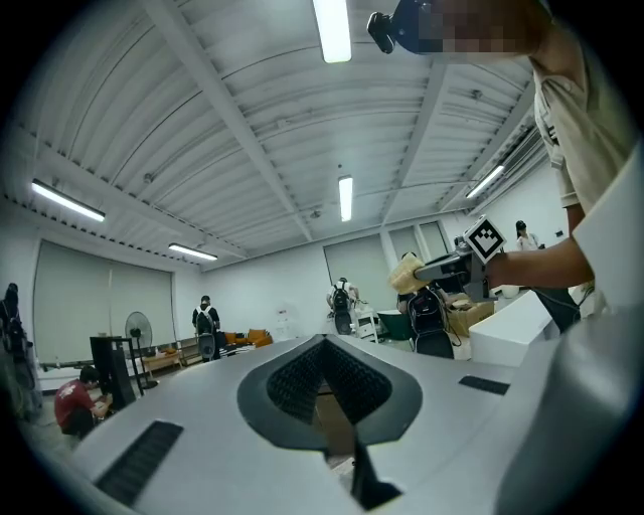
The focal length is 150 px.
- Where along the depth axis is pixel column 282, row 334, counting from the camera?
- About 3.27 meters
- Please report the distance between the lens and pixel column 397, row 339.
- About 2.90 meters
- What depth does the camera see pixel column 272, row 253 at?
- About 4.14 meters
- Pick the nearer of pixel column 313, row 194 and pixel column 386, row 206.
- Pixel column 313, row 194
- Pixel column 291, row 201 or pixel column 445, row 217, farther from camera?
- Pixel column 445, row 217
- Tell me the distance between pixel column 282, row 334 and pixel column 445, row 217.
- About 5.49 meters
